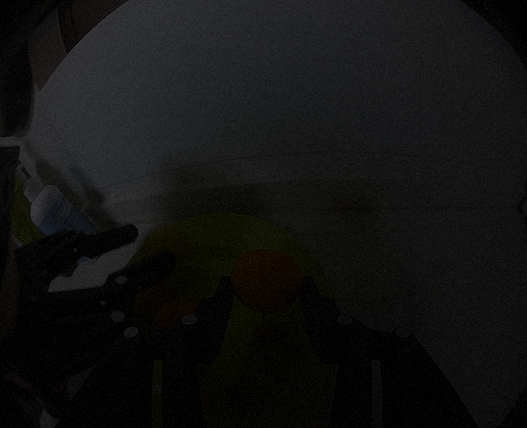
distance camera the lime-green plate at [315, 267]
About 15.0 centimetres
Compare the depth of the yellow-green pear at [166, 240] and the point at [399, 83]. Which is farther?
The yellow-green pear at [166, 240]
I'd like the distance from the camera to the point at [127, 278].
About 9.4 centimetres
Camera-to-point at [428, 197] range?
About 17.2 centimetres
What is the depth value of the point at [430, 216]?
About 17.8 centimetres
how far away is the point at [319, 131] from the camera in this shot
About 15.1 centimetres
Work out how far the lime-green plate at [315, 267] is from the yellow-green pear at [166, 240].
About 12.9 centimetres
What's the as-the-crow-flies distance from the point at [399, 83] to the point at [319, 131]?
About 8.3 centimetres
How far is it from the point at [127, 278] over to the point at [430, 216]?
About 28.5 centimetres
